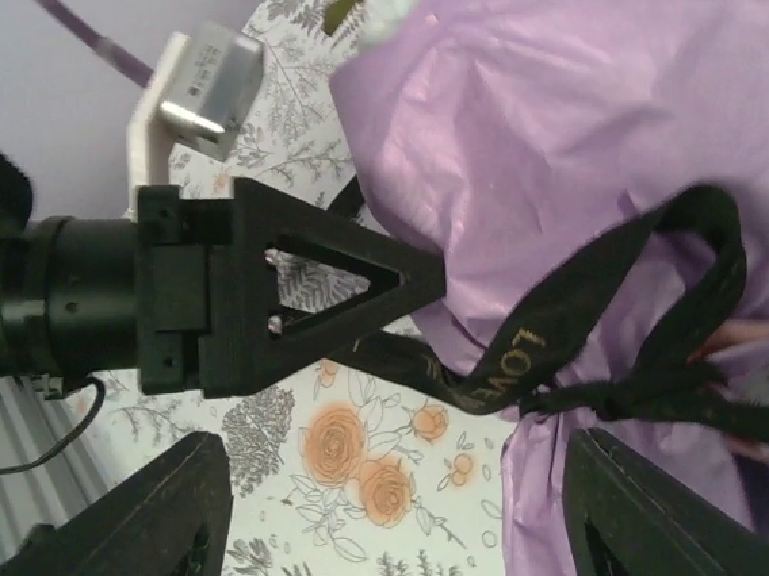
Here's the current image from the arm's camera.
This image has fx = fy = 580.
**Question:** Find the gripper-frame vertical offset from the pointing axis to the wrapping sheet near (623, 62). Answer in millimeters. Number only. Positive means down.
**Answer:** -48

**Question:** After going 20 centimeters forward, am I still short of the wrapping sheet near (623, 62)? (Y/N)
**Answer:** N

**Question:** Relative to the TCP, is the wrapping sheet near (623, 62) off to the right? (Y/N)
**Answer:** Y

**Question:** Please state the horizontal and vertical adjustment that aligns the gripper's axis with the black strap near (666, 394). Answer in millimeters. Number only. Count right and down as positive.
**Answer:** 77, 39

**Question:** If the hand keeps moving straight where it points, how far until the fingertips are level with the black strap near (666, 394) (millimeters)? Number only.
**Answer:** 68

